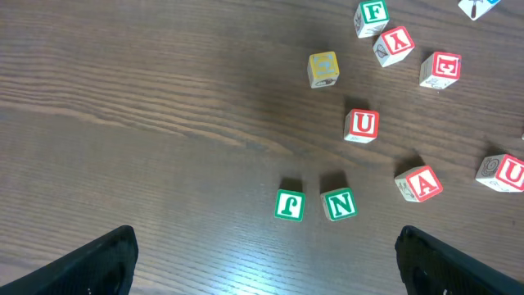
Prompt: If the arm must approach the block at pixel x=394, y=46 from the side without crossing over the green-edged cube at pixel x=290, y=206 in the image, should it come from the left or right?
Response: Right

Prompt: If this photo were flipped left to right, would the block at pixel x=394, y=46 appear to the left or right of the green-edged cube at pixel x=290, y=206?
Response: Left

